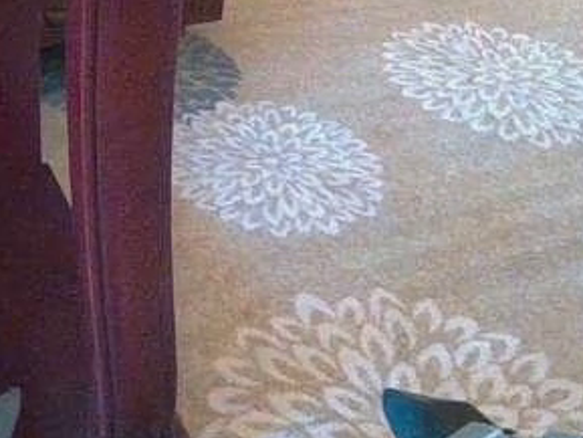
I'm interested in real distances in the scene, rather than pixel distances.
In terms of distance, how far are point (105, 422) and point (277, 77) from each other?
2.754 ft

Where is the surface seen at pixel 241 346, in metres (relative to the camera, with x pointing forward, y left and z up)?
(0.872, 0.057, -0.140)

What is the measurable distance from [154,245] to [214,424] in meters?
0.279

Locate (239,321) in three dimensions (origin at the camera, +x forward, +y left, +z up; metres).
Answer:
(0.899, 0.061, -0.117)

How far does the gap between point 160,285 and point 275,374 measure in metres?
0.291

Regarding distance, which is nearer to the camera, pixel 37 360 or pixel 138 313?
pixel 138 313

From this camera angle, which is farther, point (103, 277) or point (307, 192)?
point (307, 192)

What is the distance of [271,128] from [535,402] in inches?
21.91

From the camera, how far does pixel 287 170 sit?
1144 mm

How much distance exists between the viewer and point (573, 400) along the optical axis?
2.962ft

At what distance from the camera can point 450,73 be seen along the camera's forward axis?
1459 mm

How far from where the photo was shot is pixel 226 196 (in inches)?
42.21

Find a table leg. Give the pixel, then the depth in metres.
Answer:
[124,97], 0.502 metres

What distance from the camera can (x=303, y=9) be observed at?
1.596 m

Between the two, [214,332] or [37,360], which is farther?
[214,332]

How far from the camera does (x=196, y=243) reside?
3.237 ft

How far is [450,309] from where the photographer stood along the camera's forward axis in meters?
0.979

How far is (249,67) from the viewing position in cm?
137.1
